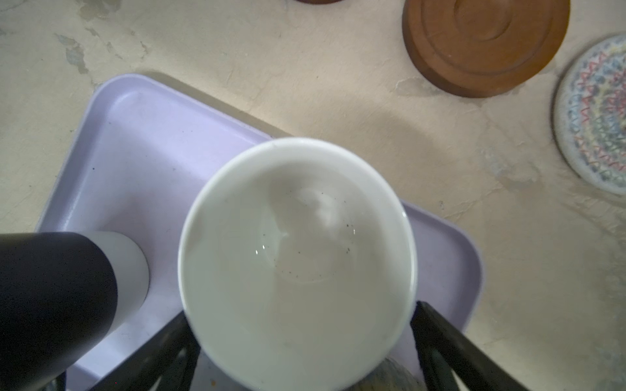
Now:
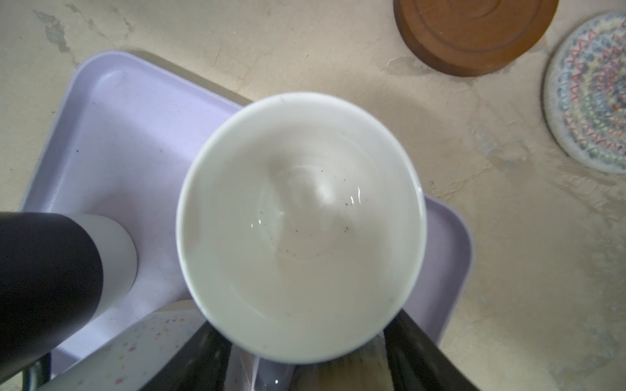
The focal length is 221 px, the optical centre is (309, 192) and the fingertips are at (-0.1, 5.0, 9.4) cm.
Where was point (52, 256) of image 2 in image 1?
[69, 277]
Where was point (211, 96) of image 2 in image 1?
[223, 118]
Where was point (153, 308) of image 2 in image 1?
[163, 324]
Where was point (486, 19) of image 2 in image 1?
[495, 42]
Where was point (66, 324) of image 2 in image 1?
[82, 344]
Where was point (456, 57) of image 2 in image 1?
[465, 80]
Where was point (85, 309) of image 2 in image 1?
[99, 326]
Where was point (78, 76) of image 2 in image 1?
[96, 98]
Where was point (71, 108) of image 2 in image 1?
[89, 127]
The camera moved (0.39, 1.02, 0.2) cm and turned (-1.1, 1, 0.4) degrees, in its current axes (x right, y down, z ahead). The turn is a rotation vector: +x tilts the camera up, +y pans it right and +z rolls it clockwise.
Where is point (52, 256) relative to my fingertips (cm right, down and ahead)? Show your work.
Same point in image 1: (69, 277)
Lens distortion: small
Without the rotation = (69, 277) rotated by (1.1, -1, -0.4) degrees = (63, 275)
Parallax in y = 275 - 256 = 19 px
Pixels from centre = 275 - 192 = 83 px
Depth = (focal length * move down - pixels from centre * move ahead) / parallax = (221 * 1.02 - 83 * 0.2) / 19 = (225.42 - 16.6) / 19 = 208.82 / 19 = 11.0 cm
Right of the camera ~ -12.8 cm
Down from the camera ~ 3.0 cm
Offset = (right, down, depth) - fingertips = (-12.8, 3.0, 11.0) - (-0.1, 5.0, 9.4) = (-12.7, -2.0, 1.6) cm
Between the fingers? no
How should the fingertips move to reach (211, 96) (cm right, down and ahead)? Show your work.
Same point in image 1: (223, 118)
Lens distortion: small, but non-square pixels can throw off triangulation
Depth ~ 15.6 cm
Right of the camera ~ -6.9 cm
Down from the camera ~ -6.3 cm
Offset = (right, down, depth) - fingertips = (-6.9, -6.3, 15.6) - (-0.1, 5.0, 9.4) = (-6.8, -11.3, 6.2) cm
Between the fingers? no
